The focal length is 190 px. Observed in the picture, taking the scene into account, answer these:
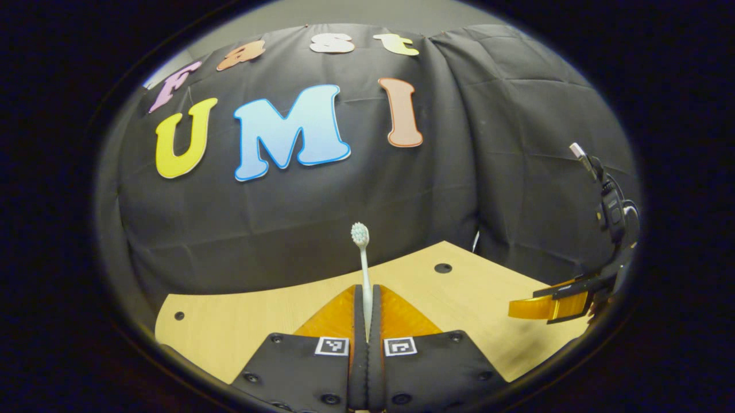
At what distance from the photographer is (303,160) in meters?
0.534

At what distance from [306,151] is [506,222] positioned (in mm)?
880

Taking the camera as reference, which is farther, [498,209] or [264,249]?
[498,209]

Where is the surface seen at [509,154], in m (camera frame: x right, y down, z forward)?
(0.602, -0.280, 0.570)

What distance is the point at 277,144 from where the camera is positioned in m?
0.499

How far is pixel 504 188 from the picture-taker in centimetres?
64.6

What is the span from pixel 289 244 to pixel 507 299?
657mm

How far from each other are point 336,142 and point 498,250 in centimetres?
90.7

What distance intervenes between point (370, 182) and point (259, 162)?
381mm

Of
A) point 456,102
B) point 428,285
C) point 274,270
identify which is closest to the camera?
point 428,285

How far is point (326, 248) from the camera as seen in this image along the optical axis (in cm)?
59.3

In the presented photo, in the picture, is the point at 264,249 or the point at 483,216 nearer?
the point at 264,249

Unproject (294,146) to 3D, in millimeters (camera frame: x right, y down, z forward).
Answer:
(-236, -240, 525)

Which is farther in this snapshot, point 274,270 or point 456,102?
point 456,102

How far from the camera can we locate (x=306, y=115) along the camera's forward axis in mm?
515

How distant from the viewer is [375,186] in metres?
0.633

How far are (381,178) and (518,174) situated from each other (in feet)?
1.924

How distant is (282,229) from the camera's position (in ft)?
1.769

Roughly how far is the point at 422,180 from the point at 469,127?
0.433 m

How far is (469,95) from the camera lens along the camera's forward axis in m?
0.619

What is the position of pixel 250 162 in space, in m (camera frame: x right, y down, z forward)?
(-0.372, -0.179, 0.482)

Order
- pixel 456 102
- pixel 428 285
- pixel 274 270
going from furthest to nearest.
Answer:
pixel 456 102 → pixel 274 270 → pixel 428 285

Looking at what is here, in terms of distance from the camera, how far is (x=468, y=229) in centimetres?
82.5
